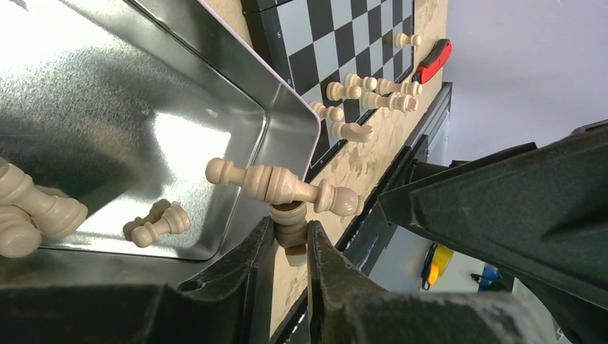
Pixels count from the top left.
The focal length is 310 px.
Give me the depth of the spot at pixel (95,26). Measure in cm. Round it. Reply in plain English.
Somewhere near 13 cm.
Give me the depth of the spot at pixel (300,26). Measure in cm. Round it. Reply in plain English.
Somewhere near 22 cm.
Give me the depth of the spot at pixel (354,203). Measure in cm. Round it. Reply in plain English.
Somewhere near 13 cm.
